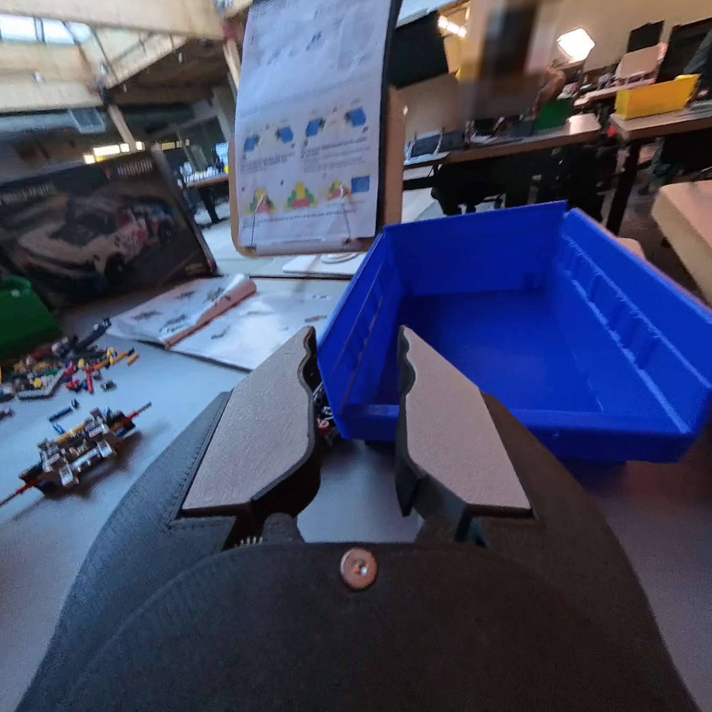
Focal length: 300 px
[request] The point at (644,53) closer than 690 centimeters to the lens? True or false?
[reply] True.
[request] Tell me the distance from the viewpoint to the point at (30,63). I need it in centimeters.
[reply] 486.7 centimeters.
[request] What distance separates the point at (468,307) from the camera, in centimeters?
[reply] 39.5 centimeters.
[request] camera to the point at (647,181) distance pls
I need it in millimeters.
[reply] 2350 millimeters.
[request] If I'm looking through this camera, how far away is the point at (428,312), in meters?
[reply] 0.406 meters.
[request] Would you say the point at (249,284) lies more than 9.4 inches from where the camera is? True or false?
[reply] True.
